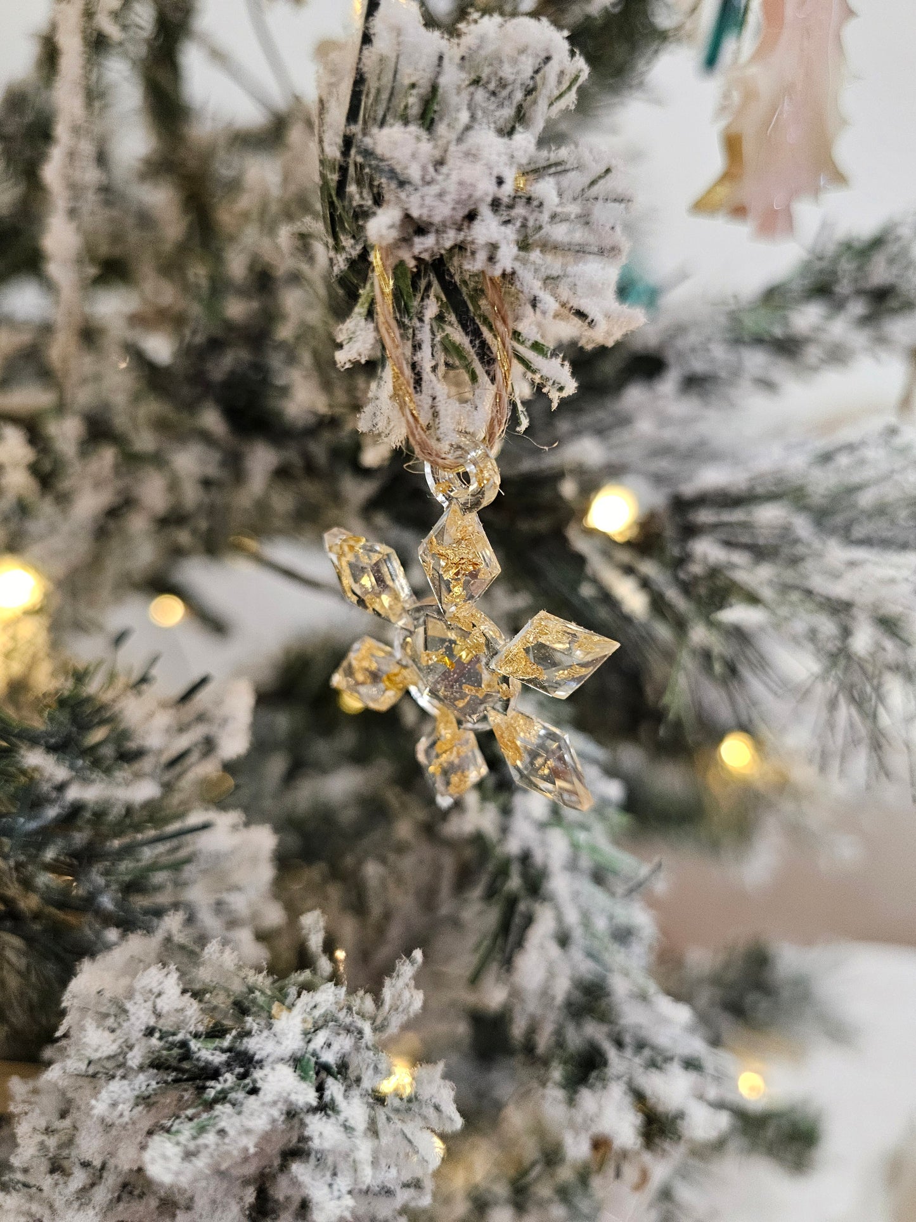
What's the distance from my viewpoint to the clear resin diamond shape at (553, 655)? Answer: 0.157 meters
Which is more close to camera, the resin snowflake ornament at (464, 652) or point (430, 439)? Answer: Point (430, 439)
How far is the ornament hanger loop at (466, 482) away from point (635, 544)? Answer: 0.088 meters
distance the clear resin diamond shape at (553, 655) and the resin snowflake ornament at (464, 652) Answer: 0.014 meters
Okay, point (453, 200) versus the ornament hanger loop at (466, 482): which one's closer to the camera? Answer: Point (453, 200)
distance from camera to point (635, 544)? Answer: 0.230 meters
